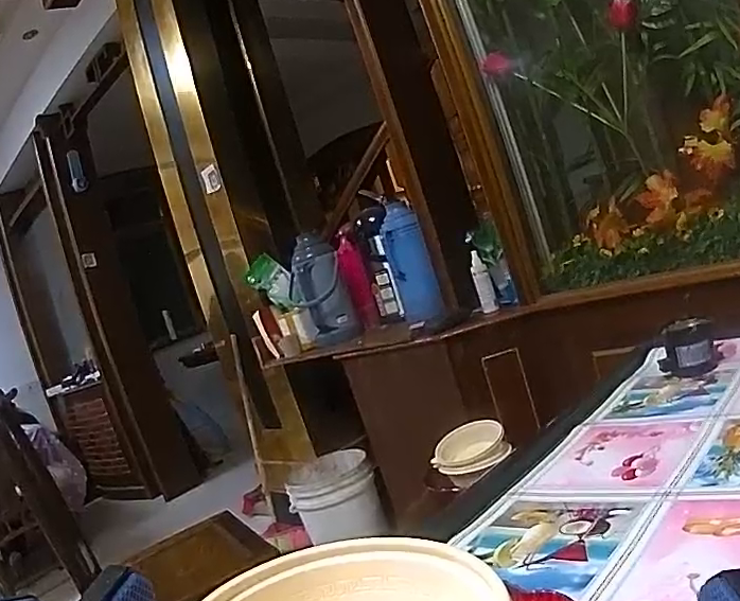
### Please tell me the depth of the point at x=86, y=283 as seen from the camera. In metres, please. Leave out the unit.
3.71

### Camera-wise, the point at x=274, y=215 or the point at x=346, y=107, which is closer?
point at x=274, y=215

### From the camera's point of view, which is nearer: the point at x=500, y=394 or the point at x=32, y=80?
point at x=500, y=394

### farther from camera: the point at x=35, y=349 or the point at x=146, y=32?
point at x=35, y=349

